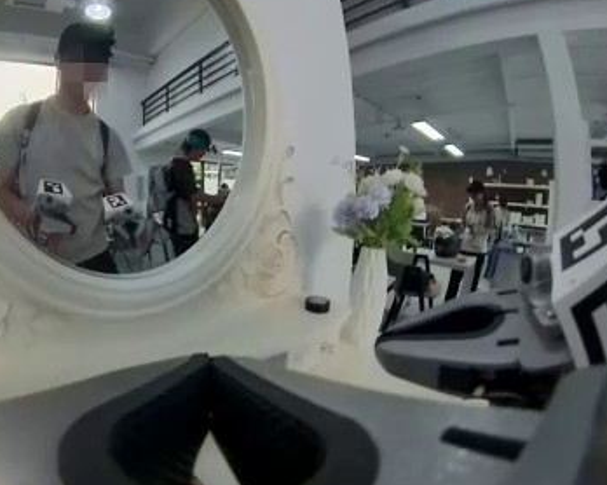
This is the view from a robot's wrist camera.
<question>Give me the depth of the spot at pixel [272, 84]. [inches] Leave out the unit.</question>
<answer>18.0</answer>
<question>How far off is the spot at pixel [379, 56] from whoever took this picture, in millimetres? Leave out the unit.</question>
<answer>2482</answer>
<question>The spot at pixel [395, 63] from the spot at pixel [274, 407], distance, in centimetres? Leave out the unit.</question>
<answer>311.9</answer>
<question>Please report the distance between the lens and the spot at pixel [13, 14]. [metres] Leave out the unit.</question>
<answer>0.125</answer>
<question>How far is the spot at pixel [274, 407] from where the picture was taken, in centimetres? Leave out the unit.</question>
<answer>7.1</answer>
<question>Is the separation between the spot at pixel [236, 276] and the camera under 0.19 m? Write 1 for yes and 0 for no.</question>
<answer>0</answer>
